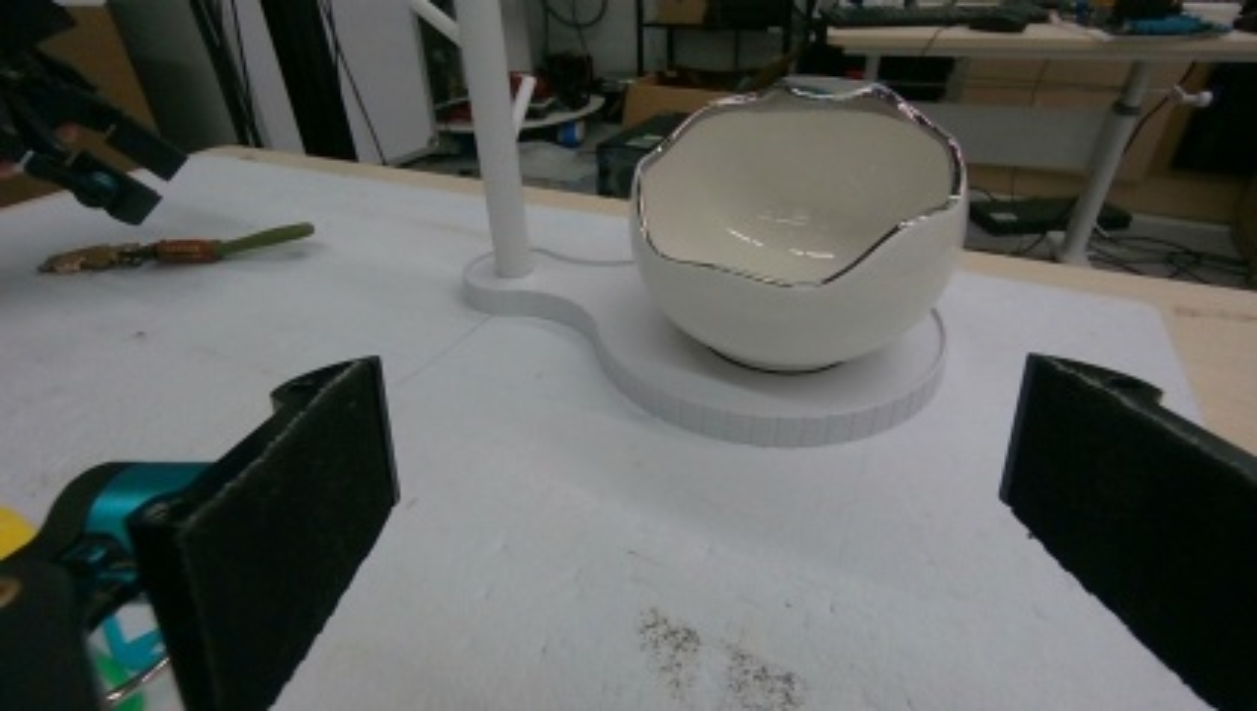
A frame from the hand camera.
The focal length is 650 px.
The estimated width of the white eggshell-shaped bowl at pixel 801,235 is 12.8 cm.
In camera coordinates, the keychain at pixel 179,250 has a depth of 41.3 cm.
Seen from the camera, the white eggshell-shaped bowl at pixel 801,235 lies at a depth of 31.3 cm.
